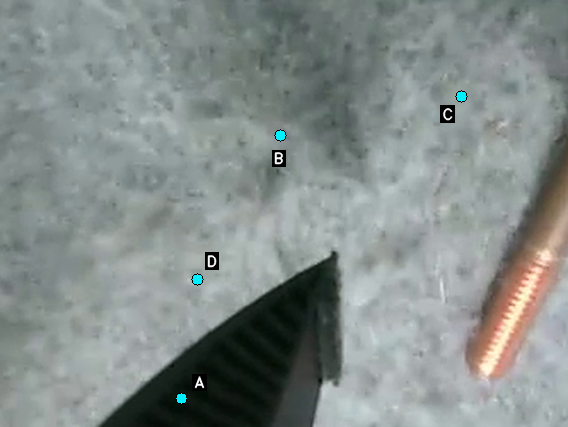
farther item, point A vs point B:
point B
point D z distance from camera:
14.3 centimeters
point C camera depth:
13.9 centimeters
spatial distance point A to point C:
7.4 centimeters
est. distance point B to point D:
3.0 centimeters
